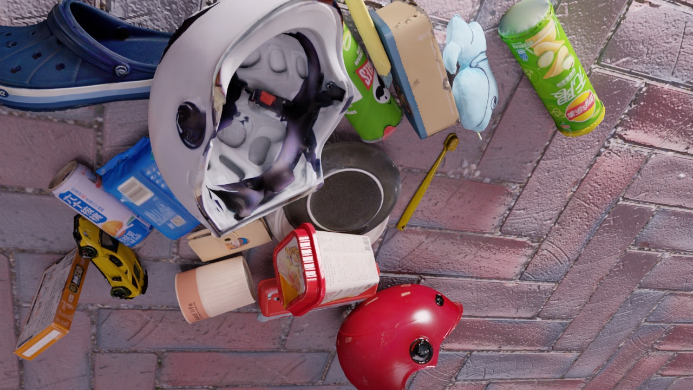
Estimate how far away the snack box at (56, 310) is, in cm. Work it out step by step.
Edges: (76, 247), (34, 357)
Physical size ≈ 16.2 cm
Size in the image = √((76 - 34)² + (357 - 247)²) = 118 px
Focal length ≈ 500 px
Distance = focal length × physical size / size in the image = 500 × 16.2 / 118 = 68.6 cm
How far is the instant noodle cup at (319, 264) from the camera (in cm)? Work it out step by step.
Edges: (274, 269), (377, 270)
Physical size ≈ 15.1 cm
Size in the image = √((377 - 274)² + (270 - 269)²) = 103 px
Distance = focal length × physical size / size in the image = 500 × 15.1 / 103 = 73.3 cm
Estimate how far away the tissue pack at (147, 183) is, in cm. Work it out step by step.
Edges: (122, 152), (176, 240)
Physical size ≈ 14.1 cm
Size in the image = √((176 - 122)² + (240 - 152)²) = 103 px
Distance = focal length × physical size / size in the image = 500 × 14.1 / 103 = 68.4 cm
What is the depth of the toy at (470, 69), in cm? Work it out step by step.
Edges: (451, 18), (481, 138)
Physical size ≈ 16.7 cm
Size in the image = √((481 - 451)² + (138 - 18)²) = 124 px
Distance = focal length × physical size / size in the image = 500 × 16.7 / 124 = 67.3 cm
